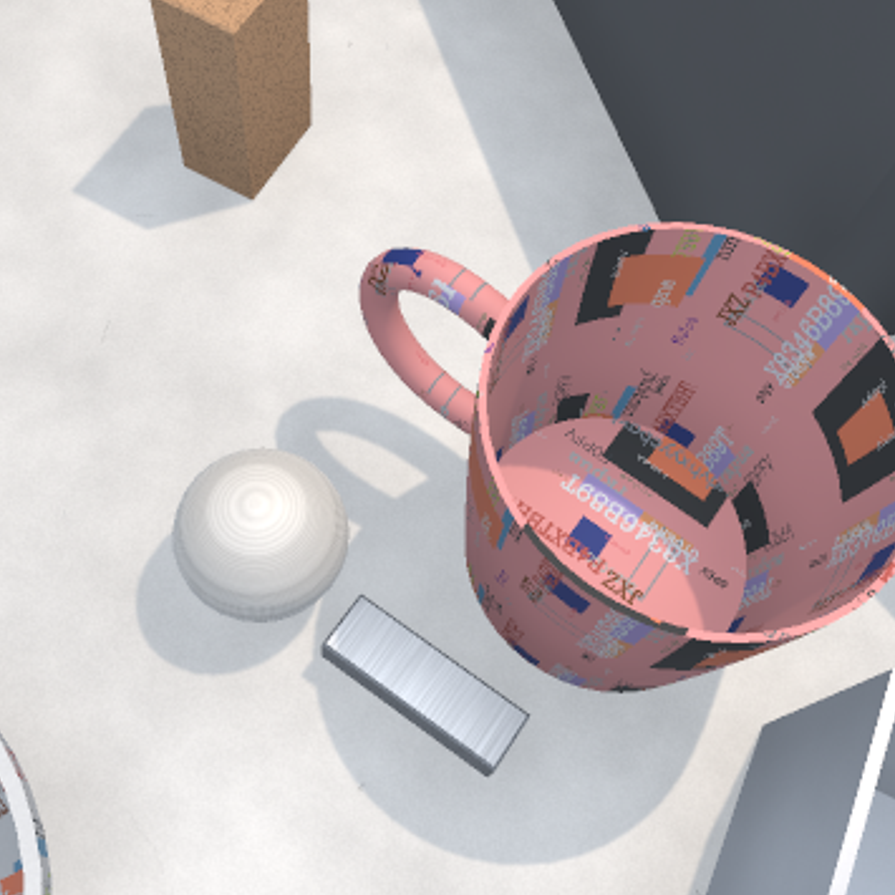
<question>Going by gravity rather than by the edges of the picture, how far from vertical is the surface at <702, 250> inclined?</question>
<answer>2 degrees</answer>
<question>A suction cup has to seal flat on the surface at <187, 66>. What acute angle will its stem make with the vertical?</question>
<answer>90 degrees</answer>
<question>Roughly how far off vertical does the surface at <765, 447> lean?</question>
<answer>5 degrees</answer>
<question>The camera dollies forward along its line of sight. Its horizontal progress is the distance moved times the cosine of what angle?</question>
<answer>65 degrees</answer>
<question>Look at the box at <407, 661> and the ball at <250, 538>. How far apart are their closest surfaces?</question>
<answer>0.7 cm</answer>
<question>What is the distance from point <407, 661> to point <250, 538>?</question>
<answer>5.1 cm</answer>
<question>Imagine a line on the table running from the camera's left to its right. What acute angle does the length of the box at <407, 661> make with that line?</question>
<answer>35 degrees</answer>
